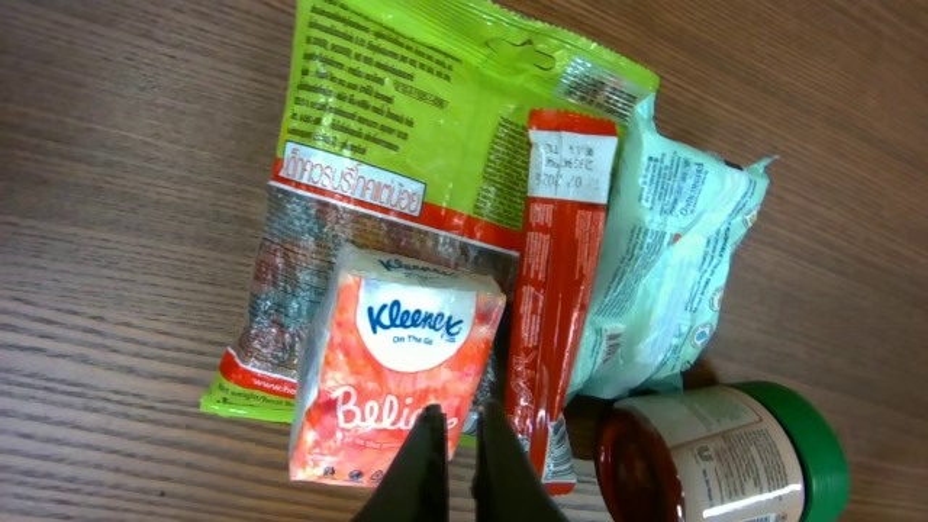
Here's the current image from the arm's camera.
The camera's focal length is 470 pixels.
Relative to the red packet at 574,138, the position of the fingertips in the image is lower.
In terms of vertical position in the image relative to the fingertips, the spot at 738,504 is further down.
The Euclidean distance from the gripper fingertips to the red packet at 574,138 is 0.116 meters.
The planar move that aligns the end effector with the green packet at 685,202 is 0.084 meters to the right and 0.015 meters up.
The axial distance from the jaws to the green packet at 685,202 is 0.098 meters.
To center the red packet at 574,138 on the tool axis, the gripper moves 0.040 meters to the right and 0.037 meters up.
